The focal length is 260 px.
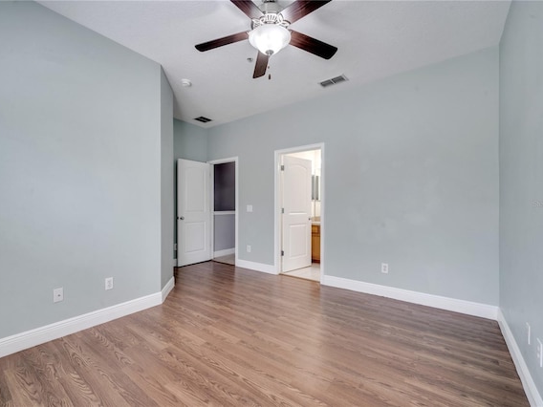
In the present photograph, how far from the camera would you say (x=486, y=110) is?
278 cm

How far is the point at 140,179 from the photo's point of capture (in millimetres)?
2844

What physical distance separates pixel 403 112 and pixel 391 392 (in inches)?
114

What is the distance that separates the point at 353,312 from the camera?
113 inches

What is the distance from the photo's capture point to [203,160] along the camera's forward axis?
17.6ft

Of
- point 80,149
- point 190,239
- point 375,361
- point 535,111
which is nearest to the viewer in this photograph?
point 535,111

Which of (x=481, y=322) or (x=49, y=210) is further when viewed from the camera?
(x=481, y=322)

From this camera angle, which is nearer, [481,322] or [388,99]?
[481,322]

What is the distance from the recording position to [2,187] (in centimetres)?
191

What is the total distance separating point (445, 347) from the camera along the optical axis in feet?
7.24

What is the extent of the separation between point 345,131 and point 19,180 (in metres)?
3.53

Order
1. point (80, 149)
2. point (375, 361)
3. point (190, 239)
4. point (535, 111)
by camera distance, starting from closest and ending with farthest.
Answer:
point (535, 111)
point (375, 361)
point (80, 149)
point (190, 239)

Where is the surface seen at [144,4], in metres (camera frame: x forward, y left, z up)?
(2.10, 1.03, 1.62)

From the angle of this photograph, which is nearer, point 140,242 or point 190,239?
point 140,242

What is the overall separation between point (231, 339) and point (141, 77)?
286cm

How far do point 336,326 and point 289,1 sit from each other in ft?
9.32

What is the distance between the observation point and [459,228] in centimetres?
290

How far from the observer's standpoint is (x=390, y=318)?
2737 millimetres

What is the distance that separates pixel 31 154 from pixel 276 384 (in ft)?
8.36

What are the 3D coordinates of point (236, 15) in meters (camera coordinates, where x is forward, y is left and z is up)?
(2.24, 0.30, 1.61)

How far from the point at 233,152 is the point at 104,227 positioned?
2.90 m

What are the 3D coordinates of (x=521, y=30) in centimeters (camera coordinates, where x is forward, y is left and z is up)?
(194, -176, 122)

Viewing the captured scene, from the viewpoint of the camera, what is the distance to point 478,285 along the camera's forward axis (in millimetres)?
2808
